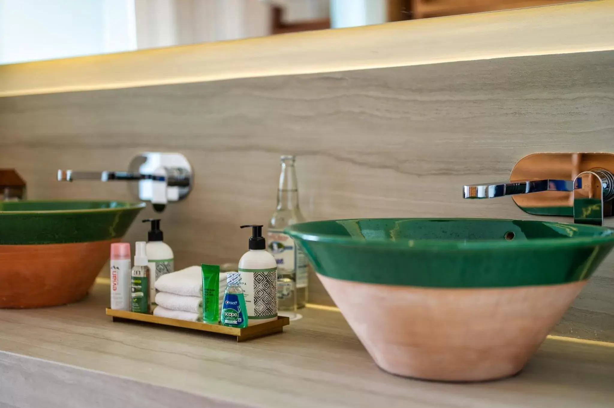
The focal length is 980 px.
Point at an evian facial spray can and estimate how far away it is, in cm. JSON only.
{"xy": [120, 276], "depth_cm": 200.3}
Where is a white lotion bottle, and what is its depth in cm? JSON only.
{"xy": [258, 279], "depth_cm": 185.2}
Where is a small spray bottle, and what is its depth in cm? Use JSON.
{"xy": [141, 280], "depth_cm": 197.2}
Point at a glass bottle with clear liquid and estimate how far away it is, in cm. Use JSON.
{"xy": [285, 244], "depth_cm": 206.7}
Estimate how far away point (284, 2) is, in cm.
215.1
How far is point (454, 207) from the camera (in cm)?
198.5
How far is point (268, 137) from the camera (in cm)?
221.3
